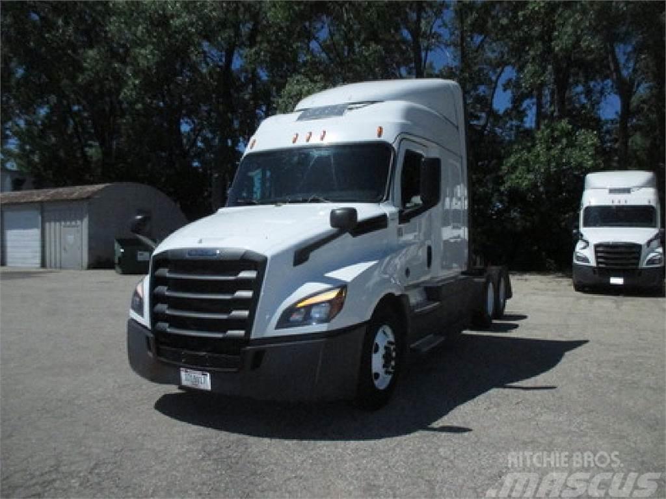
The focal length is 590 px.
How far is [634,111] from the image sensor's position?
2570cm

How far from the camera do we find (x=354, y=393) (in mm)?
4961

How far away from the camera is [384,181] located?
5.97 metres

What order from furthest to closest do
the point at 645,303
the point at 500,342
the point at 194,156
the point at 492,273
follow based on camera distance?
the point at 194,156 > the point at 645,303 > the point at 492,273 > the point at 500,342

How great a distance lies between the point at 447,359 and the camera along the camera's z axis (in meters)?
7.55

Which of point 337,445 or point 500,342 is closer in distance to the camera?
point 337,445

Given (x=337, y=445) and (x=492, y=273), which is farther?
(x=492, y=273)

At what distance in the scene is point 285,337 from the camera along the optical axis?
466 cm

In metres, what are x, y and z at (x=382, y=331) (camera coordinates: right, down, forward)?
(0.45, 0.75, 5.41)

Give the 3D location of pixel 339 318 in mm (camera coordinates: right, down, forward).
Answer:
(55, 556, 4738)

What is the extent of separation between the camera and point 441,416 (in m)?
5.26

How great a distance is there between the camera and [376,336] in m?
5.29

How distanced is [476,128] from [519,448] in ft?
74.7

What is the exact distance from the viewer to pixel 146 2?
23688mm

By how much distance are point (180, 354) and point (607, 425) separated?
366cm

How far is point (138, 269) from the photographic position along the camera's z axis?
2278cm

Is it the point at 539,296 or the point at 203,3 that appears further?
the point at 203,3

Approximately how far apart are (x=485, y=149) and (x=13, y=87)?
24.1 m

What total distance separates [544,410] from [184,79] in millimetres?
26511

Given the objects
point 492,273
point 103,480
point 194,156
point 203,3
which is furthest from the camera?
point 194,156

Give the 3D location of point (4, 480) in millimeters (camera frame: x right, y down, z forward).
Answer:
(-2235, 1572, 4016)

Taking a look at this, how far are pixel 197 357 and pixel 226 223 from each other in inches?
51.8

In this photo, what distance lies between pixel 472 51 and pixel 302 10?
8.42m
